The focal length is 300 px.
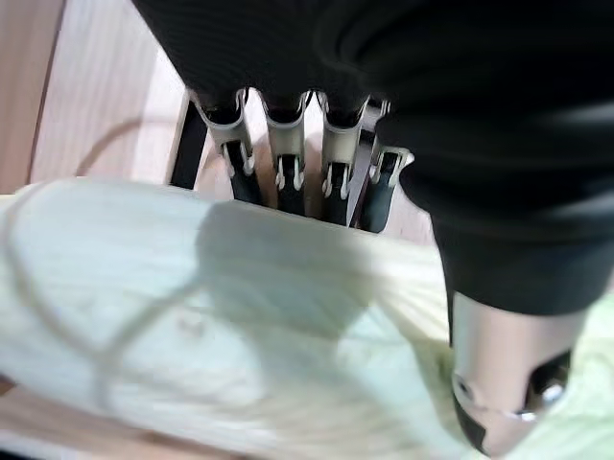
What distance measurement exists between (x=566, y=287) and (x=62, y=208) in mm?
151

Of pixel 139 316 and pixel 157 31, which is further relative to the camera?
pixel 139 316

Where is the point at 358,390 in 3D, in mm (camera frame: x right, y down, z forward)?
(15, 48, 101)

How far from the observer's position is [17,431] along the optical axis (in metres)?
0.095

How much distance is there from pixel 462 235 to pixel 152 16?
81 millimetres

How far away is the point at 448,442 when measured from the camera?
0.098 m

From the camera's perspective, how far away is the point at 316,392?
100 millimetres

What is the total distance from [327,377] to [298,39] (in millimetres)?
96

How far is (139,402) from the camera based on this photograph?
0.101 metres

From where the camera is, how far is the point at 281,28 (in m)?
0.061

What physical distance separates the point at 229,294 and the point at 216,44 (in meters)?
0.076

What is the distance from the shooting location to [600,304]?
10.8 centimetres

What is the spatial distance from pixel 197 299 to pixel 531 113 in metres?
0.104

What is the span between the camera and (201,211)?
0.114 meters

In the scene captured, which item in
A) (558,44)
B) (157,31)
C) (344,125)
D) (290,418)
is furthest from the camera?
(344,125)

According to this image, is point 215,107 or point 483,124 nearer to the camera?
point 483,124

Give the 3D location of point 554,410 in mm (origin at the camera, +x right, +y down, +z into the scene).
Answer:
(81, 55, 101)

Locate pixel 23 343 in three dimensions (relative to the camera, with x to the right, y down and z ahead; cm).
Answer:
(-9.6, 3.1, 9.9)

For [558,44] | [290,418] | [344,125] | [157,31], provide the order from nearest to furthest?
[558,44]
[157,31]
[290,418]
[344,125]

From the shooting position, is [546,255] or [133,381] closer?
[546,255]

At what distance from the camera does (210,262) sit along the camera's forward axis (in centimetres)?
11.1

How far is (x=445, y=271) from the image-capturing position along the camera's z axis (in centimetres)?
7.4

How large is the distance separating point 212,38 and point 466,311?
0.088 metres
